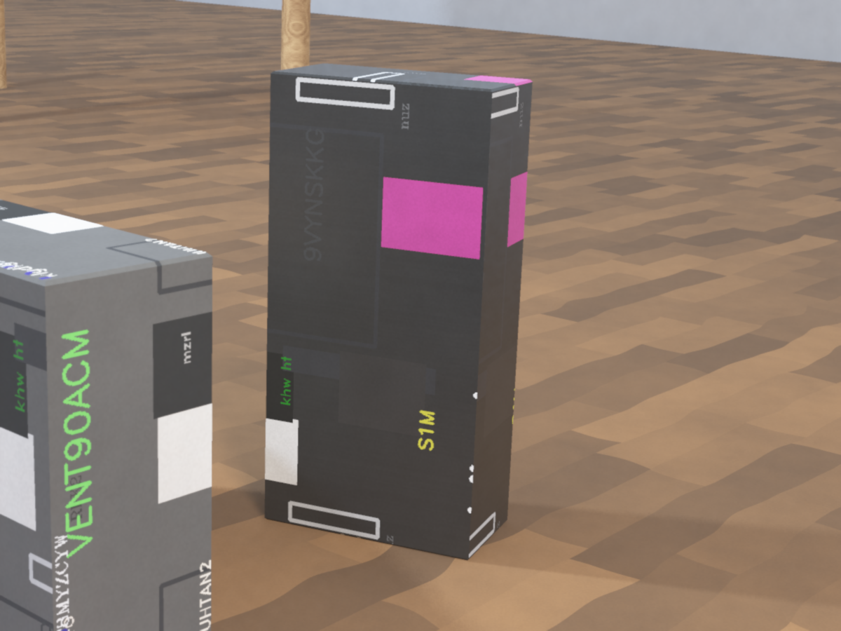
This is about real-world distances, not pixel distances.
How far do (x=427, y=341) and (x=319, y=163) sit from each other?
75 millimetres

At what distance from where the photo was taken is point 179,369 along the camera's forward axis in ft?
0.983

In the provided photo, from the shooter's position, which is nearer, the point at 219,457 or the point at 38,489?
the point at 38,489

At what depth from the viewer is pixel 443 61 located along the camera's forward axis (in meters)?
2.555

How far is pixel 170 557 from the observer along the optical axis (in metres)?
0.308

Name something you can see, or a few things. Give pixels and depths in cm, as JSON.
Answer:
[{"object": "box", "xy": [394, 302], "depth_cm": 54.0}]

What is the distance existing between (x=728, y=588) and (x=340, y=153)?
0.686ft

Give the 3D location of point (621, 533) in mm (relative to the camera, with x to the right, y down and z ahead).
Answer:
(78, 85, 583)

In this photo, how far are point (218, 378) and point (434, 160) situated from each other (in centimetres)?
27.2

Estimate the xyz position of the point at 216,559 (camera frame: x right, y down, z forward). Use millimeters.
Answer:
(-74, 89, 545)

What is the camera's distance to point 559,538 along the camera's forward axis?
0.577 m

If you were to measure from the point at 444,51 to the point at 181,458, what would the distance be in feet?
8.210

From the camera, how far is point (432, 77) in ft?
1.771

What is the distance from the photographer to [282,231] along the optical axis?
1.810 ft

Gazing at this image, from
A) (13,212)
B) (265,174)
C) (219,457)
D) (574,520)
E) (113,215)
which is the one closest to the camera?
(13,212)

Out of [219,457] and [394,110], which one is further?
[219,457]

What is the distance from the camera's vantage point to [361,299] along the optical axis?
0.545 m

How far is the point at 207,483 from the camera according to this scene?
12.27 inches
